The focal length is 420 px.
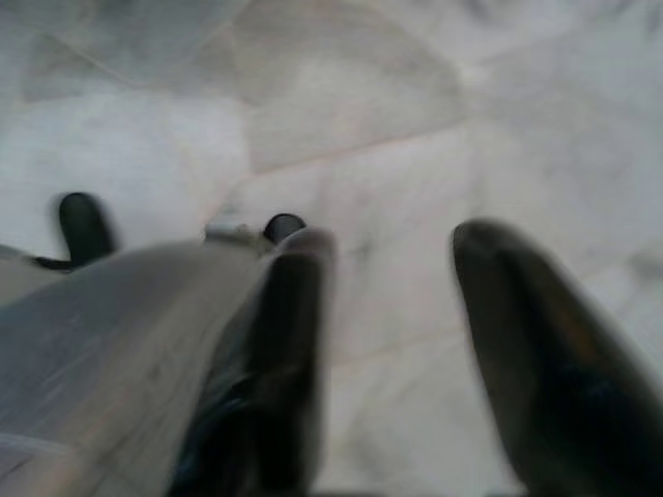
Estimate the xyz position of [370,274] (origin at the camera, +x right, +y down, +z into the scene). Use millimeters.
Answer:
(62, 53, 653)

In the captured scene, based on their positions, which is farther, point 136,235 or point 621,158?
point 621,158

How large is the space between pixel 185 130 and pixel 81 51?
16.9 centimetres

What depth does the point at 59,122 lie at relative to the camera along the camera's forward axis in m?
0.578

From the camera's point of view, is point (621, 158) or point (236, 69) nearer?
point (236, 69)

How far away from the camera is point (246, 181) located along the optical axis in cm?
61.5

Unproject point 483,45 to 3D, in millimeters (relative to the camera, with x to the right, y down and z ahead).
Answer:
(234, -299, 638)

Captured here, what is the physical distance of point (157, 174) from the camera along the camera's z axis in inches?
23.66

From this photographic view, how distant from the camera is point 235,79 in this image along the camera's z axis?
598 mm

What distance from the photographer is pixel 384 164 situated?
0.638 m

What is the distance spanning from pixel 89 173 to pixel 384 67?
1.487 feet

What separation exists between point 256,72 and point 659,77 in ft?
2.226

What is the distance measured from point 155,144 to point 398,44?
0.384m

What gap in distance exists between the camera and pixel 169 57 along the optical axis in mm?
584

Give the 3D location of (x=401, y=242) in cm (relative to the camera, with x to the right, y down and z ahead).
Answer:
(11.1, 0.3, 65.4)

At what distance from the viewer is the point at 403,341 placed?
67.4 cm

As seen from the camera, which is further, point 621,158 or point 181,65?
point 621,158

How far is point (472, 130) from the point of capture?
650mm

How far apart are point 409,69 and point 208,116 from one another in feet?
1.001

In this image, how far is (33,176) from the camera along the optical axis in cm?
58.2

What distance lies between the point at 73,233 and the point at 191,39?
1.042 feet
